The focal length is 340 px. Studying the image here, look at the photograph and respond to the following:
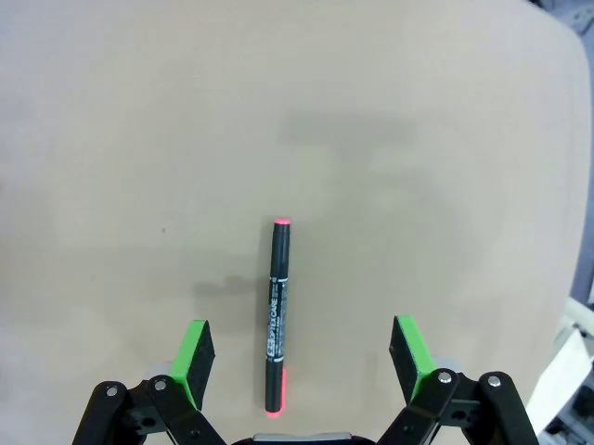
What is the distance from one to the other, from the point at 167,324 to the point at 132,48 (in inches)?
6.95

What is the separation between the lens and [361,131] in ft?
0.63

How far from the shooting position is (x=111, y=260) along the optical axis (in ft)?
0.62

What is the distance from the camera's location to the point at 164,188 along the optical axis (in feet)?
0.61

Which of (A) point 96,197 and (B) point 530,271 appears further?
(B) point 530,271

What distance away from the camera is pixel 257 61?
17.9 cm

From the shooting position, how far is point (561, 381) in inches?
21.80

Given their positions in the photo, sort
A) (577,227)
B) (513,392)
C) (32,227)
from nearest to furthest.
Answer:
1. (513,392)
2. (32,227)
3. (577,227)

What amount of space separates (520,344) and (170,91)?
1.065 feet

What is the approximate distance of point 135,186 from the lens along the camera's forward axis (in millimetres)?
184

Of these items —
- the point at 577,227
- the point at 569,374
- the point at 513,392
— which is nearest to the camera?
the point at 513,392

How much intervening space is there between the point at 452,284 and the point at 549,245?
0.10 m

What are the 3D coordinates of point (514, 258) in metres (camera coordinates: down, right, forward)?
(0.020, 0.164, 0.217)

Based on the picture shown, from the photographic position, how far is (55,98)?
16.8cm

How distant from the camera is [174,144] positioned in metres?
0.18

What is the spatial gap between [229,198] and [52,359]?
7.39 inches

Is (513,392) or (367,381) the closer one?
(513,392)

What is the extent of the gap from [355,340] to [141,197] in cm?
16.3

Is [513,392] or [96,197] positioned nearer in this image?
[513,392]

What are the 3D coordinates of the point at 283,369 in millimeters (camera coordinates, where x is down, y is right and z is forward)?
(91, -9, 211)

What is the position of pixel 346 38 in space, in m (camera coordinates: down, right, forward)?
(-0.119, 0.030, 0.181)

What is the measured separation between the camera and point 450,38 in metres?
0.19

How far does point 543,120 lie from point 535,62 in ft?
0.16
